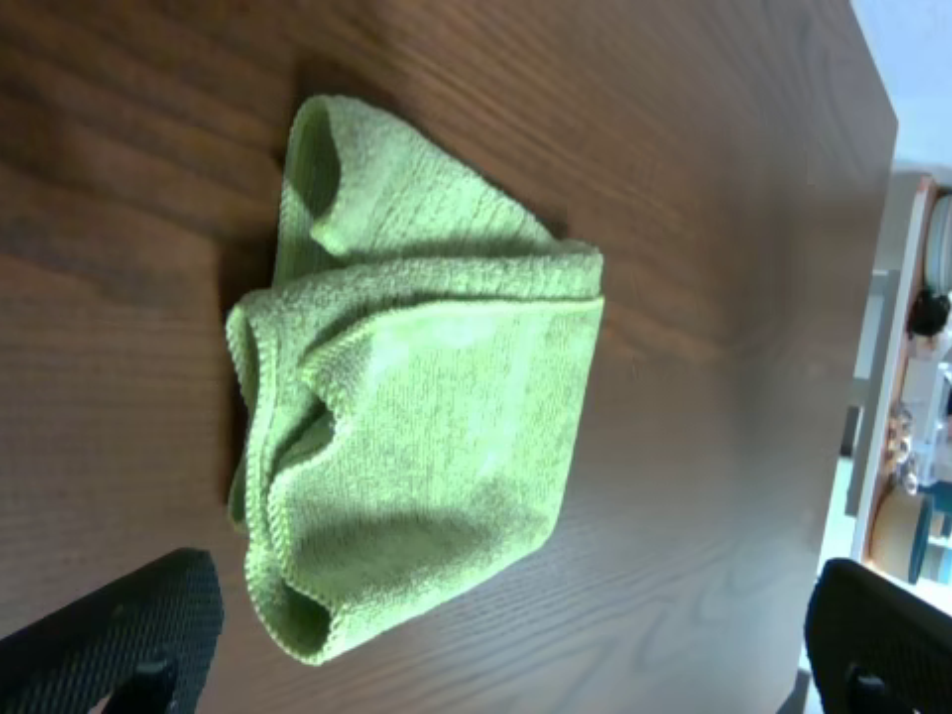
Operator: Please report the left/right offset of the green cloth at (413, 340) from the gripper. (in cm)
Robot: Left 2.8 centimetres
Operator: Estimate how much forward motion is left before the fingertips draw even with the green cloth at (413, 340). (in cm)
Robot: Approximately 10.8 centimetres
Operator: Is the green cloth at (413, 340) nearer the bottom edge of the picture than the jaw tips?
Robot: No
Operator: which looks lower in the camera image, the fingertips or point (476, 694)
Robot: Point (476, 694)
